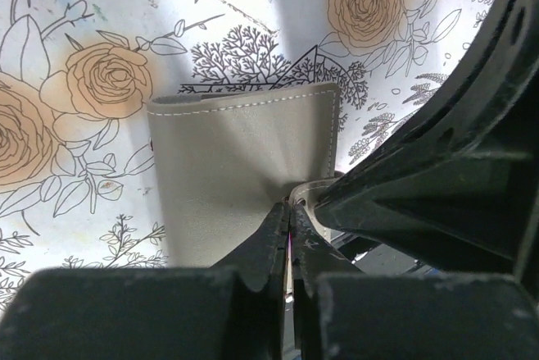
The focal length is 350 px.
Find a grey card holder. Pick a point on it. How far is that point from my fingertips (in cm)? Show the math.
Where the fingertips would meet: at (288, 211), depth ≈ 14.9 cm
Grey card holder: at (244, 144), depth ≈ 13.3 cm
Forward = object depth − fingertip depth = 13.3 − 14.9 = -1.6 cm
Right of the fingertips ≈ -1.6 cm
Down from the fingertips ≈ -2.7 cm
Straight-line distance = √(forward² + right² + down²) = √((-1.6)² + (-1.6)² + (-2.7)²) = 3.5 cm
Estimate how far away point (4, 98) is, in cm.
10.9
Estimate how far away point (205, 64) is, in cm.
13.0
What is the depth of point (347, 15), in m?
0.15
